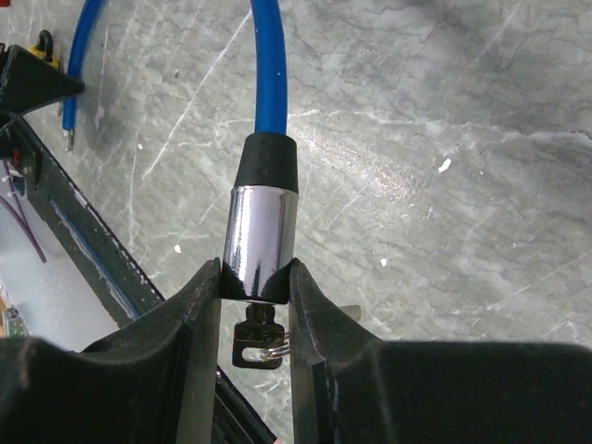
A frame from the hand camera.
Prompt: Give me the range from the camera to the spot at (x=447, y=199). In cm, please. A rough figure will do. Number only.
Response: 21

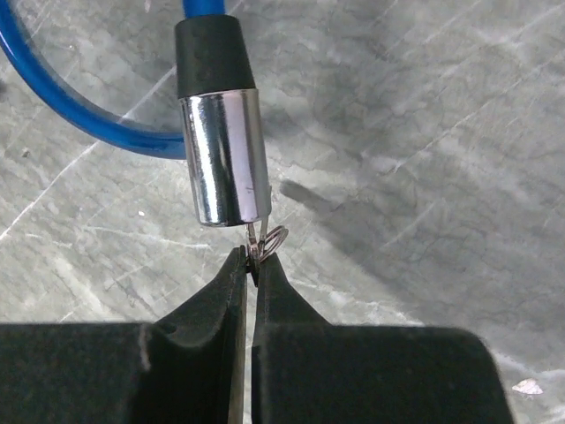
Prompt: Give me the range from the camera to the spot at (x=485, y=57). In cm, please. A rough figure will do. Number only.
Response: 14

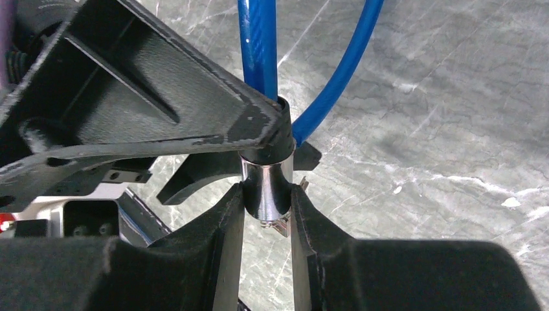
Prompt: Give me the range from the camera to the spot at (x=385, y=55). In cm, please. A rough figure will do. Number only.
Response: 21

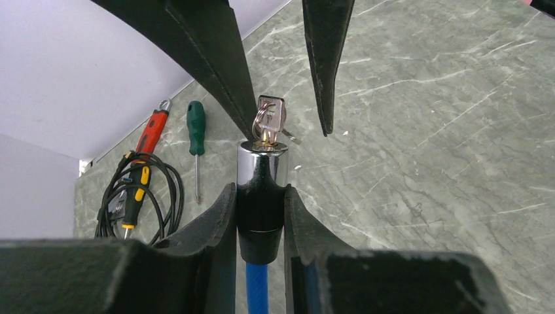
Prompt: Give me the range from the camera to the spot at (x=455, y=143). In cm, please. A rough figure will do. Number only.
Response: 26

